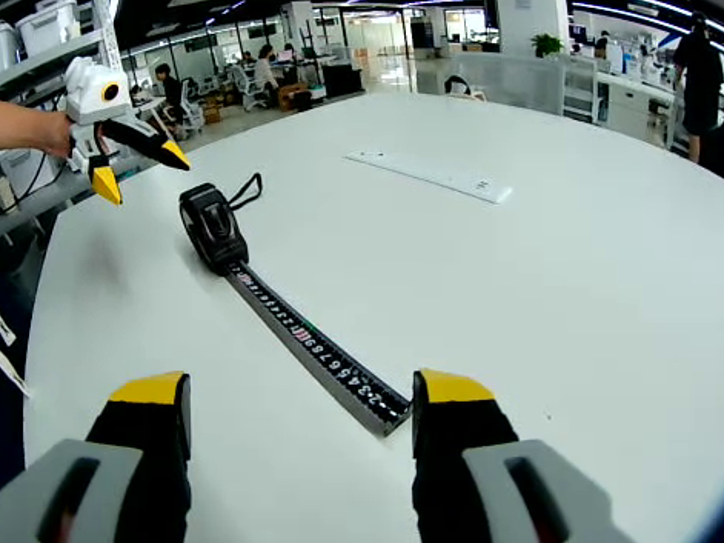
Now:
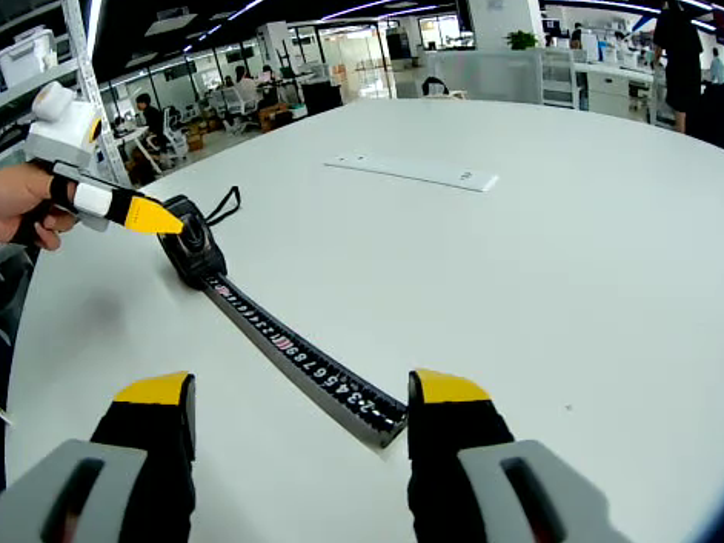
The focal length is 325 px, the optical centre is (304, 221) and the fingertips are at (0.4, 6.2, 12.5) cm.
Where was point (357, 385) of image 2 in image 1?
[367, 379]
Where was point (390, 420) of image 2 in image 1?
[394, 412]
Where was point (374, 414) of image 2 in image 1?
[380, 406]
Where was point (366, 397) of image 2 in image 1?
[374, 390]
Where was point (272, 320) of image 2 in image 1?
[292, 312]
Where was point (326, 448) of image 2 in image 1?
[336, 433]
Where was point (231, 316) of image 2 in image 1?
[252, 304]
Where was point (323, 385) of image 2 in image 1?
[337, 376]
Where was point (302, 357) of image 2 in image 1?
[318, 349]
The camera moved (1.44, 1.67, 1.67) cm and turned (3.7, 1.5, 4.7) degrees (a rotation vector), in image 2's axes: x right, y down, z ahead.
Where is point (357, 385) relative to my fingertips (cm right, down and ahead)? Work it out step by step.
Match in image 1: (367, 379)
Lens distortion: too large to triangulate
Depth ≈ 16.8 cm
Right of the camera ≈ 3.0 cm
Down from the camera ≈ 9.4 cm
Offset = (right, down, depth) - fingertips = (3.0, 9.4, 16.8) - (0.4, 6.2, 12.5) = (2.6, 3.2, 4.3) cm
Between the fingers? no
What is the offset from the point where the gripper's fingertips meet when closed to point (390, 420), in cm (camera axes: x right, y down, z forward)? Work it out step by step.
Match in image 1: (394, 412)
Lens distortion: too large to triangulate
Depth ≈ 14.2 cm
Right of the camera ≈ 4.5 cm
Down from the camera ≈ 10.3 cm
Offset = (right, down, depth) - fingertips = (4.5, 10.3, 14.2) - (0.4, 6.2, 12.5) = (4.1, 4.1, 1.7) cm
Between the fingers? no
